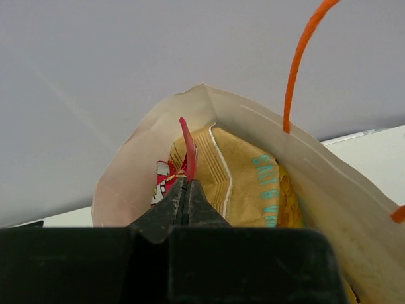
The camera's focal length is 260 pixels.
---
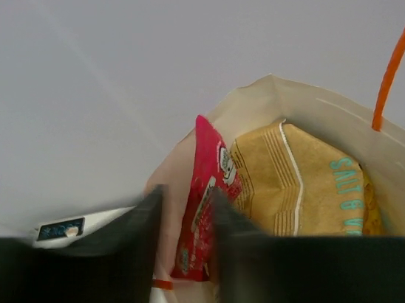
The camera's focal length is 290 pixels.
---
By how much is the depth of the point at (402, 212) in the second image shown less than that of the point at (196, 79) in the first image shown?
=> 12.7 cm.
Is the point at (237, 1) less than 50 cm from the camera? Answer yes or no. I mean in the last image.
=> Yes.
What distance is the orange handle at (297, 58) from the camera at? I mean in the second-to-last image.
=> 29.2 cm.
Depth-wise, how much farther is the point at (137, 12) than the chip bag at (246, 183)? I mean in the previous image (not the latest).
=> 6.2 cm.
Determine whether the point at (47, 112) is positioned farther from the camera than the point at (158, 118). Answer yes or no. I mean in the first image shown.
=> Yes.
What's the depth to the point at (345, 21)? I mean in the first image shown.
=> 26.3 cm.
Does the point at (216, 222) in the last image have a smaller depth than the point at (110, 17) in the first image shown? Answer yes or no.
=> Yes.
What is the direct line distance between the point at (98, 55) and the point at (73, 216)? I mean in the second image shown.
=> 38.0 cm.
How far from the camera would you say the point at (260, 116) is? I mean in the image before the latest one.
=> 17.6 cm.
